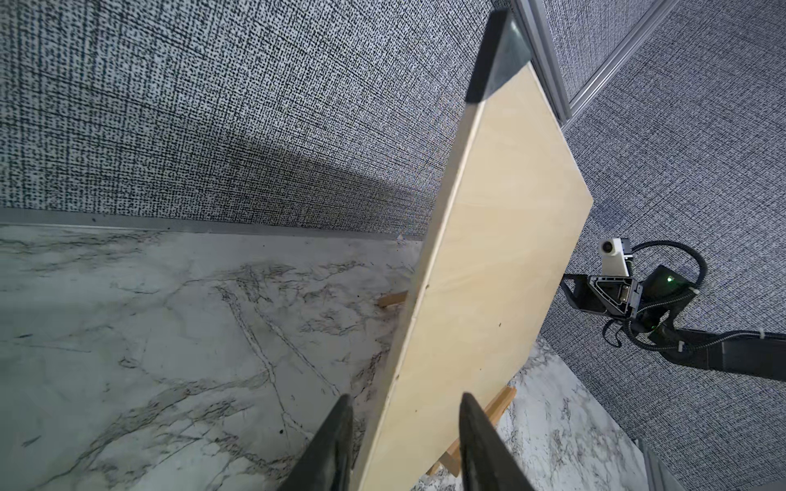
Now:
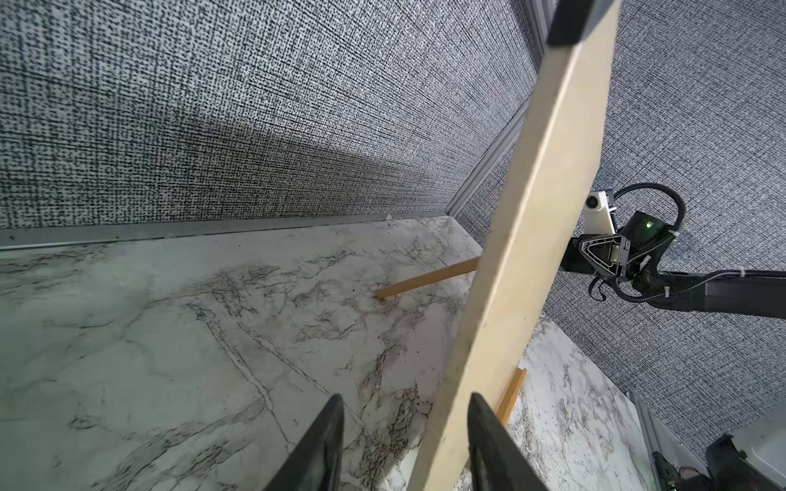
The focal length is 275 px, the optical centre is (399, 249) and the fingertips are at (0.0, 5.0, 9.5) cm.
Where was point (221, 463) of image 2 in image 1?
[227, 416]
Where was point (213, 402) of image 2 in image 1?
[227, 367]
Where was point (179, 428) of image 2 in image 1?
[198, 382]
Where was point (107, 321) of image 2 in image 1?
[155, 290]
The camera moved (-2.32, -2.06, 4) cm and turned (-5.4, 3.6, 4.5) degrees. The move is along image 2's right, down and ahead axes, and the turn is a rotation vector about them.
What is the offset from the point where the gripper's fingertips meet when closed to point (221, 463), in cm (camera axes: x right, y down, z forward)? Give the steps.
Match in image 1: (227, 416)
Lens distortion: small
Corrected for the turn = (227, 416) rotated by (5.4, -3.6, -4.5) degrees = (225, 401)
Shift in y = 401 - 463 = -62 px
Pixels from centre = 401 - 249 = 152 px
Depth = (focal length × move down - pixels from centre × move ahead) / shift = (275 × (-2.06) - 152 × 4) / (-62) = (-566.5 - 608) / (-62) = -1174.5 / (-62) = 18.9 cm
Right of the camera ≈ -12.4 cm
Down from the camera ≈ 13.8 cm
From the fingertips = (right, down, depth) - fingertips = (-12.4, 13.8, 18.9) - (0.0, 5.0, 9.5) = (-12.4, 8.8, 9.4) cm
Would closing now pinch that exact spot? no
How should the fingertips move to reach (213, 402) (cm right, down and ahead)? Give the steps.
Match in image 1: (227, 367)
Lens distortion: small
Corrected for the turn = (227, 367) rotated by (5.4, -3.6, -4.5) degrees = (218, 355)
Shift in y = 355 - 402 = -47 px
Pixels from centre = 355 - 249 = 106 px
Depth = (focal length × move down - pixels from centre × move ahead) / shift = (275 × (-2.06) - 106 × 4) / (-47) = (-566.5 - 424) / (-47) = -990.5 / (-47) = 21.1 cm
Right of the camera ≈ -14.4 cm
Down from the camera ≈ 11.1 cm
From the fingertips = (right, down, depth) - fingertips = (-14.4, 11.1, 21.1) - (0.0, 5.0, 9.5) = (-14.4, 6.1, 11.6) cm
Would closing now pinch that exact spot? no
